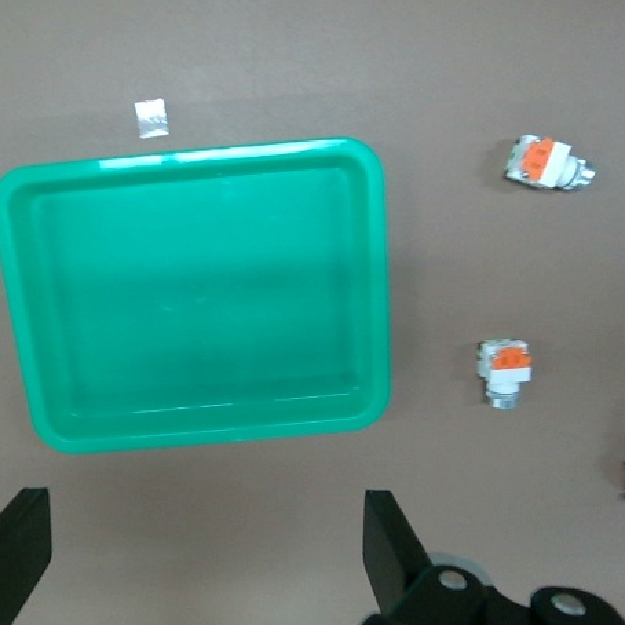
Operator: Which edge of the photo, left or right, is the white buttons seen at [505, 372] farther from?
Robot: Left
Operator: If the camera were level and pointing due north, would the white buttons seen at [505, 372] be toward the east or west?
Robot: East
